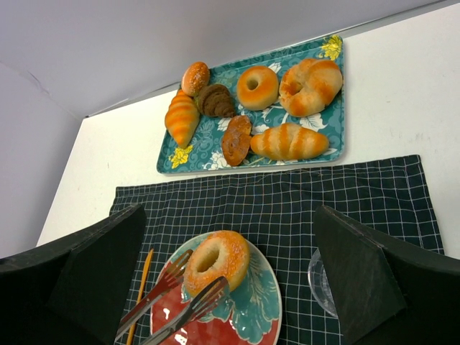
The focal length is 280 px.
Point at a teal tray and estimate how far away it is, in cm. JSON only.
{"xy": [203, 154], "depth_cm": 56.9}
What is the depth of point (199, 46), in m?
0.638
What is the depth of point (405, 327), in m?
0.068
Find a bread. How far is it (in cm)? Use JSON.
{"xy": [288, 141], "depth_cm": 44.6}
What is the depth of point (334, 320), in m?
0.343
